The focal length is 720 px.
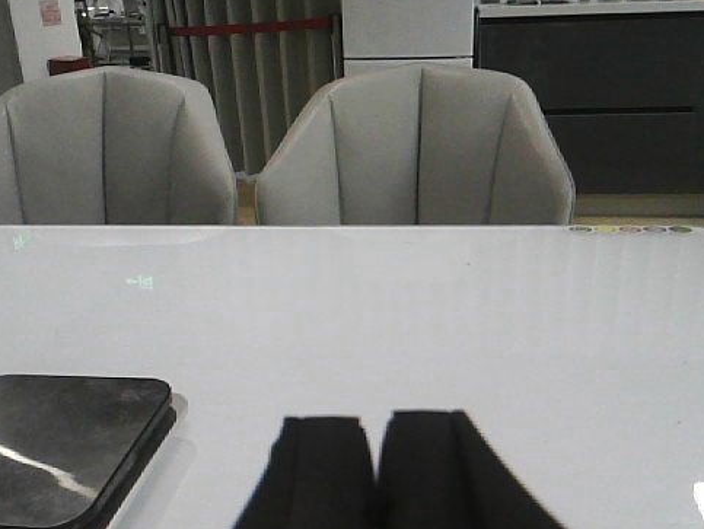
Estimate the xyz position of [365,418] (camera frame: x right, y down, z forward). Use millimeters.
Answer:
(9, 106, 493)

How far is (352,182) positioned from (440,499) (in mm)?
1101

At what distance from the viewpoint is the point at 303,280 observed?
737 mm

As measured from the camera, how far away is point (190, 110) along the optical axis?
118.2 cm

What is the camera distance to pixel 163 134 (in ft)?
3.935

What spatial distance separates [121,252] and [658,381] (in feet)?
1.936

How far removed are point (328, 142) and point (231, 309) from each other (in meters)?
0.566

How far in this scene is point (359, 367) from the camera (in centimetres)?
56.0

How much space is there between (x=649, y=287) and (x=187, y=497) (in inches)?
19.00

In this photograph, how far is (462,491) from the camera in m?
0.104

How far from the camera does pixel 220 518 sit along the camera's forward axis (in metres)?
0.401

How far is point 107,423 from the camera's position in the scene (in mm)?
427

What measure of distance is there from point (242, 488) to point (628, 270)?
0.481m

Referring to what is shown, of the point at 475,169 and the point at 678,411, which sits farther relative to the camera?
the point at 475,169

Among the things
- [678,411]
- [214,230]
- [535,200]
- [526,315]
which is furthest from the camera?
[535,200]

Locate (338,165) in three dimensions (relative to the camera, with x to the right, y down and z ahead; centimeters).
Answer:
(-2.2, -16.4, 118.7)

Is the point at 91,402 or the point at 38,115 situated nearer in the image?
the point at 91,402

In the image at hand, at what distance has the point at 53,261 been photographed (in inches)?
32.02

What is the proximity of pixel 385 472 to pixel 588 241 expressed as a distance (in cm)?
75.9

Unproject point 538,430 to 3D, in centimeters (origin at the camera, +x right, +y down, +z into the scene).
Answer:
(12.3, 11.0, 47.3)

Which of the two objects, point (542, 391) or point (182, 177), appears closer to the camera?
point (542, 391)

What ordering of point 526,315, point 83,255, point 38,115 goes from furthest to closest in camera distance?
point 38,115 > point 83,255 > point 526,315

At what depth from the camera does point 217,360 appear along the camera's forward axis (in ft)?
1.903
